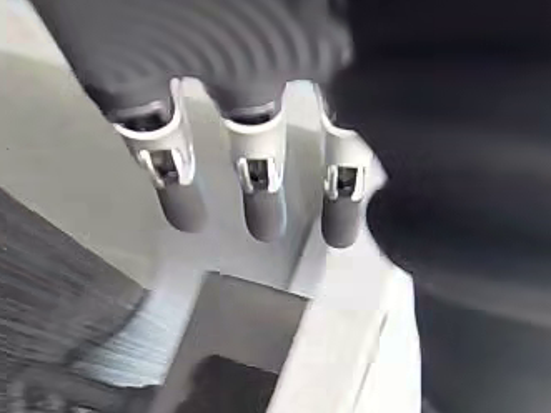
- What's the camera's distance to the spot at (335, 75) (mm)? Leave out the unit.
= 73
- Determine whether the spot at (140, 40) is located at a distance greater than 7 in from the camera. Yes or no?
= no
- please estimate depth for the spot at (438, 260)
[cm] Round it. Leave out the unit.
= 6
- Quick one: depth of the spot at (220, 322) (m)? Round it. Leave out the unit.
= 0.51
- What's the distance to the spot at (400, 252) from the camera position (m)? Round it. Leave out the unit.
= 0.07
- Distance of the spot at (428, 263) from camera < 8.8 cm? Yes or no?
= yes
